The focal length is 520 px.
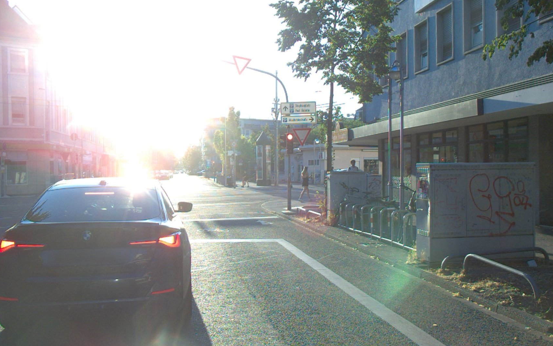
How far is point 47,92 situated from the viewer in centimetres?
4150

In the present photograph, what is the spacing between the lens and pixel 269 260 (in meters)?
9.50

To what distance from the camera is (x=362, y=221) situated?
1511 centimetres

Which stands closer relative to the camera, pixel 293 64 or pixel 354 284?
pixel 354 284

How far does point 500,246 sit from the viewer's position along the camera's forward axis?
29.8 ft

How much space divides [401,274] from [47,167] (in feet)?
126

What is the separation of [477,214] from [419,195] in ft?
3.34

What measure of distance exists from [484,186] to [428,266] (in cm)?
167

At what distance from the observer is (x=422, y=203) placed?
9.19m

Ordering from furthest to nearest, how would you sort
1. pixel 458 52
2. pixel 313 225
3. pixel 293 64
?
1. pixel 458 52
2. pixel 293 64
3. pixel 313 225

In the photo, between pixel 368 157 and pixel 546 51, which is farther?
pixel 368 157

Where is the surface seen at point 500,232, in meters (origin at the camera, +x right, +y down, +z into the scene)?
(3.87, 0.98, 9.10)

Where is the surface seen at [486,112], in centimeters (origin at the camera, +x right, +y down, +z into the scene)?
(525, -144, 1315)

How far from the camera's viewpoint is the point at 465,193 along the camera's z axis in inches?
352

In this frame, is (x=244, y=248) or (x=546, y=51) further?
(x=244, y=248)

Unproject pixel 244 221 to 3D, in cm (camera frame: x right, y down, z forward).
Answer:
(-105, 152, 1717)

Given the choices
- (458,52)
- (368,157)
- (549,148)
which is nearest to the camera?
(549,148)

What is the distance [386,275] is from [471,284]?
4.58 ft

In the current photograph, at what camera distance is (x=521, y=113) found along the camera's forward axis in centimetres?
1336

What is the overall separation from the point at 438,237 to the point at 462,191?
860 mm

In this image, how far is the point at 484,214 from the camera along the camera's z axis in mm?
9020

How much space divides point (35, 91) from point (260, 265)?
3695 cm

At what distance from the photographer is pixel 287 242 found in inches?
474
